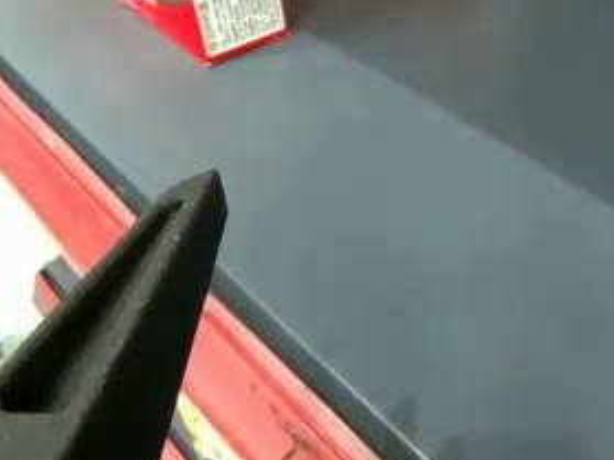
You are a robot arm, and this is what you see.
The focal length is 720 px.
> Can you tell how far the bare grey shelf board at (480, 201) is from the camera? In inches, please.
11.0
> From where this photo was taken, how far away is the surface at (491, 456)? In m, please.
0.206
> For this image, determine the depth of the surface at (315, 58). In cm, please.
36.7
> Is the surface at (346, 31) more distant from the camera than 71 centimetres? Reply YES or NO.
NO.
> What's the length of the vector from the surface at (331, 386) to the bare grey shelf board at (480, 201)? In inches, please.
3.8
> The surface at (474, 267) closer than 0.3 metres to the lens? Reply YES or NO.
YES.
